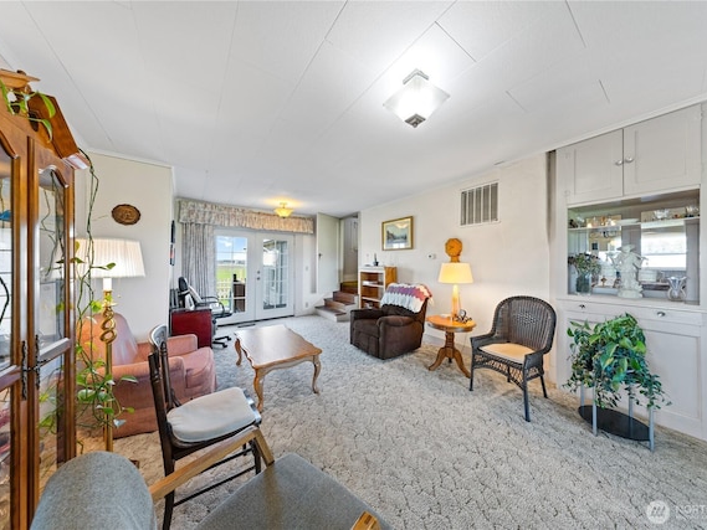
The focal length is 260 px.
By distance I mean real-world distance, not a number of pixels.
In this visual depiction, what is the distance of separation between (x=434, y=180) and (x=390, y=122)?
175 cm

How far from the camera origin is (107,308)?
168 cm

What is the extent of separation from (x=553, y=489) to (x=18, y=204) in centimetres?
266

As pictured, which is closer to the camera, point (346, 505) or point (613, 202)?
point (346, 505)

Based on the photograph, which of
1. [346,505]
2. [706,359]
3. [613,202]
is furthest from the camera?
[613,202]

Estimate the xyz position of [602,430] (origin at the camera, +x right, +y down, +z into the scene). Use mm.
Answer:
(1862, 1233, 1909)

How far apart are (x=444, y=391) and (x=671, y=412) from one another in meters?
1.66

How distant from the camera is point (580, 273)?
2.53 metres

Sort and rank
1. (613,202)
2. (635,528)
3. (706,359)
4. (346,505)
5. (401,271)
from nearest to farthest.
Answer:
(346,505)
(635,528)
(706,359)
(613,202)
(401,271)

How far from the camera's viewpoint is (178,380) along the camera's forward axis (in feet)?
6.87

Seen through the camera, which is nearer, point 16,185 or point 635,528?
point 16,185

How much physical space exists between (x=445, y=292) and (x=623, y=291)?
6.62ft

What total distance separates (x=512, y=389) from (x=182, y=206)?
5.68 metres

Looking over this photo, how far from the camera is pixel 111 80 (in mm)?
1743

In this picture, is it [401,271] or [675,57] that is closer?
[675,57]

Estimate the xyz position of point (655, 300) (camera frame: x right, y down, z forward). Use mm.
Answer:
(2426, 287, 2031)

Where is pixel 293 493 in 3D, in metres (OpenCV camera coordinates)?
(-0.23, 0.91, 1.07)

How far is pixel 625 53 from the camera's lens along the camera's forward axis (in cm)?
143

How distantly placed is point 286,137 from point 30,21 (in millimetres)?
1479

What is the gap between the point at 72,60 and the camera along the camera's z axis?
5.16 feet

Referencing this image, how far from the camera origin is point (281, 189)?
4241 mm

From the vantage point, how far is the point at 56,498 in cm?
66

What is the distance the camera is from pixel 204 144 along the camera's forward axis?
8.75 feet
